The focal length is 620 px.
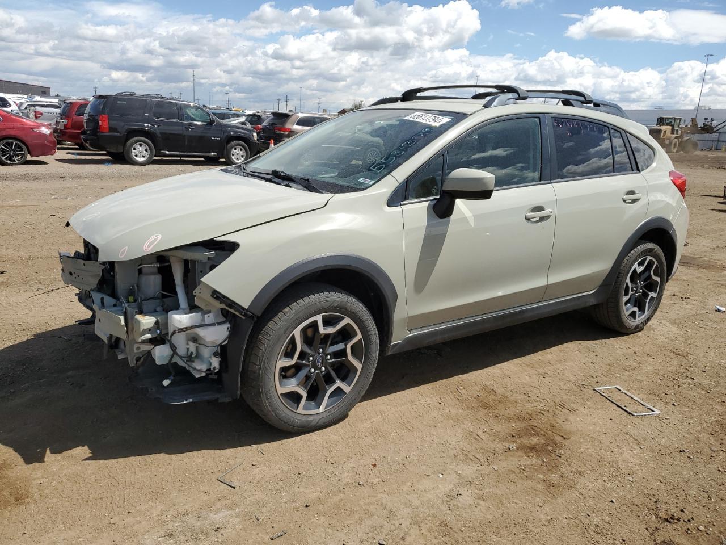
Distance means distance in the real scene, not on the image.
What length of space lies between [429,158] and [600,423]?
1.93 meters

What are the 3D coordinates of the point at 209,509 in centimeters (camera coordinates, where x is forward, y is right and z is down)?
(286, -71, 109)

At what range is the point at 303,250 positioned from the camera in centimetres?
327

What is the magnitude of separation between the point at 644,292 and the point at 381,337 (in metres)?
2.74

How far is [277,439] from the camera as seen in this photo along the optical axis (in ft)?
11.5

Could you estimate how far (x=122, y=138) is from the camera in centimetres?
1697

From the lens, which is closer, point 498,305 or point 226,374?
point 226,374

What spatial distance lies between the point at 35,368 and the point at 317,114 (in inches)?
760

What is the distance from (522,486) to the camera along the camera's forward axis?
124 inches

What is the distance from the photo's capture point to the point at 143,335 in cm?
310

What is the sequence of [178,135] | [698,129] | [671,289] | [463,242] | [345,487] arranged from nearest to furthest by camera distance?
[345,487], [463,242], [671,289], [178,135], [698,129]

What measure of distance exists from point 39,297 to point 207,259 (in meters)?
3.23

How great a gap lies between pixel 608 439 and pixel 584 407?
0.41 metres

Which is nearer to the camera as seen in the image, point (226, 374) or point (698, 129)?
point (226, 374)

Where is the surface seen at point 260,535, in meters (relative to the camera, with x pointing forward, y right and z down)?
(2.71, -0.45, 1.14)

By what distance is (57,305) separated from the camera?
17.6 ft

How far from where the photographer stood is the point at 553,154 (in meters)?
4.44

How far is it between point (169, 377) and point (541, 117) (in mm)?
3036

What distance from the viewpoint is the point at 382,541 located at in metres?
2.71

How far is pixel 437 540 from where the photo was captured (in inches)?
108

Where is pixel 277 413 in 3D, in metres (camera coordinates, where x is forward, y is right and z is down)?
(3.36, -0.46, 0.76)

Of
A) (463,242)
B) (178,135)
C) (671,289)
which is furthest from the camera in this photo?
(178,135)

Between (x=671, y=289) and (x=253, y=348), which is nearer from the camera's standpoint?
(x=253, y=348)
